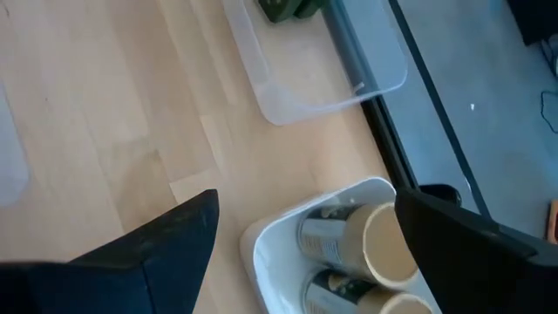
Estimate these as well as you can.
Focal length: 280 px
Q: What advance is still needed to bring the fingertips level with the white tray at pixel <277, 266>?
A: 12.6 centimetres
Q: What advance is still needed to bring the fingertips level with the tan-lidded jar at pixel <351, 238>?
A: 7.3 centimetres
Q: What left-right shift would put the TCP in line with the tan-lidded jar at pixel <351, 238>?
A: right 4.1 centimetres
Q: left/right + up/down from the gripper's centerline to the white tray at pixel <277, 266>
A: left 1.2 centimetres, down 14.2 centimetres
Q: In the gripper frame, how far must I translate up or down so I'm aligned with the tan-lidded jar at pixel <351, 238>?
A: down 6.9 centimetres
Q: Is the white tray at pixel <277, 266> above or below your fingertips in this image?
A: below
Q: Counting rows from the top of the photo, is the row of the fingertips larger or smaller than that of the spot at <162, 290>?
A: smaller
